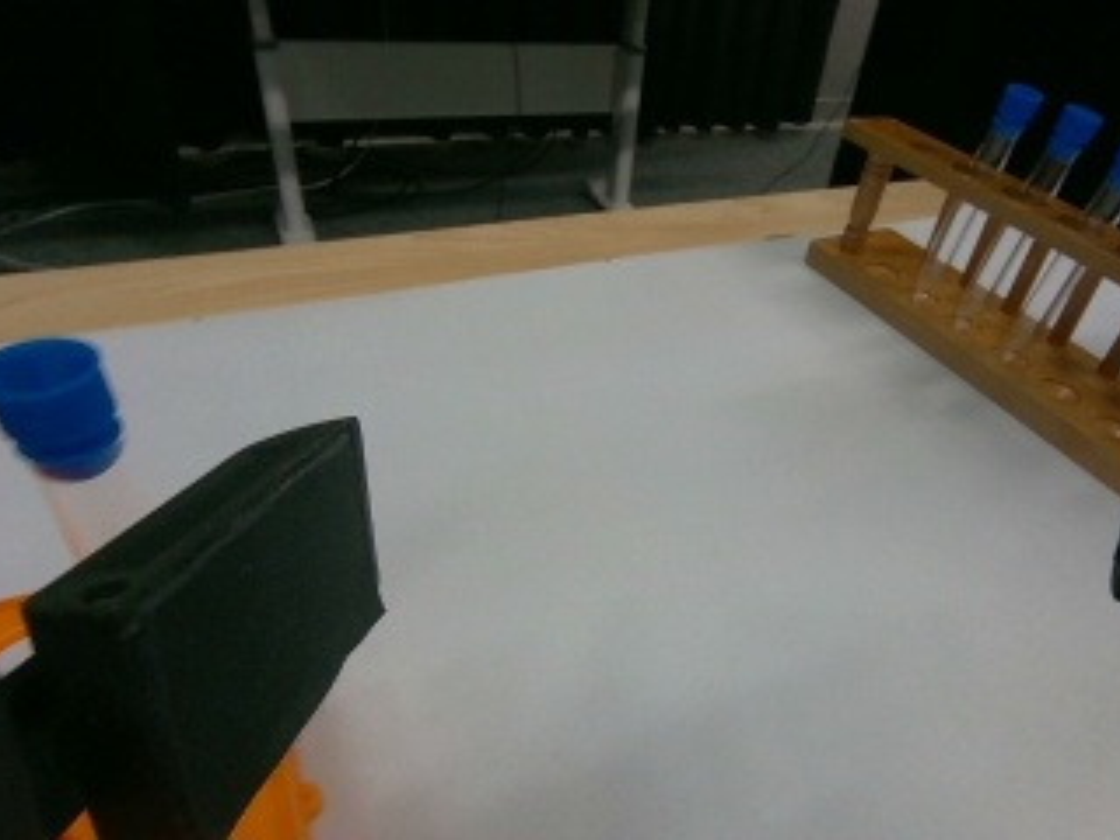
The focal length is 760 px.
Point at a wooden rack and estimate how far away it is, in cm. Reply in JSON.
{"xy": [1065, 393], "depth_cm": 35.9}
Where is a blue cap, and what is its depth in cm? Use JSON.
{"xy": [40, 383], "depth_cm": 11.5}
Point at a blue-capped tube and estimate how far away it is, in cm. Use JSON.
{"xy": [1020, 103], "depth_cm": 33.4}
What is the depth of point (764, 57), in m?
2.47
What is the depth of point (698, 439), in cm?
31.3
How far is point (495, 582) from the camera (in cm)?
24.3
